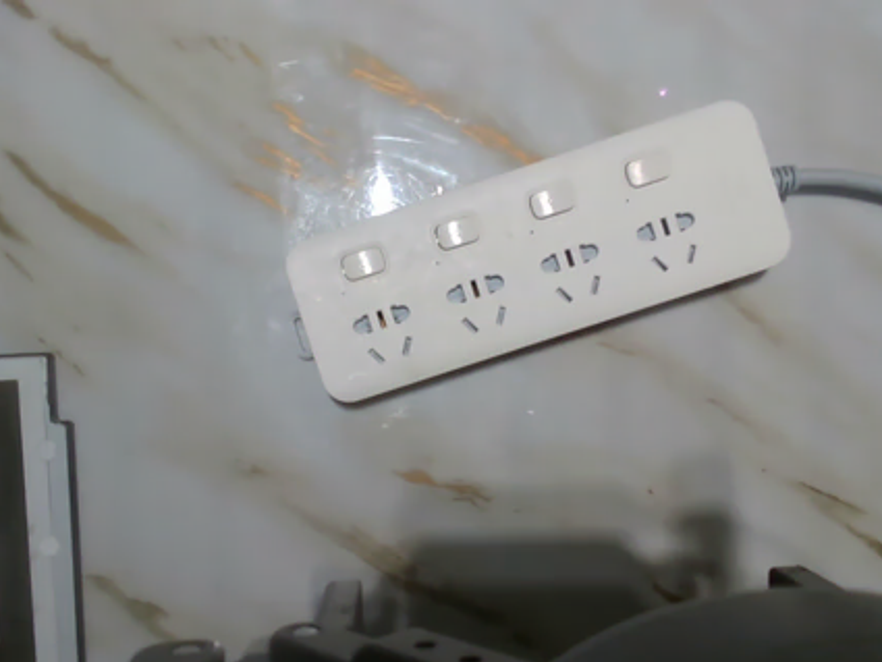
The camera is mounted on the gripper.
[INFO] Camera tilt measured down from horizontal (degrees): 87°
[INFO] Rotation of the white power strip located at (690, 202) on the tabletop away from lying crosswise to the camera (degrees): 18°
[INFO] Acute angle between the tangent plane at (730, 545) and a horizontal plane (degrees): 0°
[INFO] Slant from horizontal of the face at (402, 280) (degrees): 1°
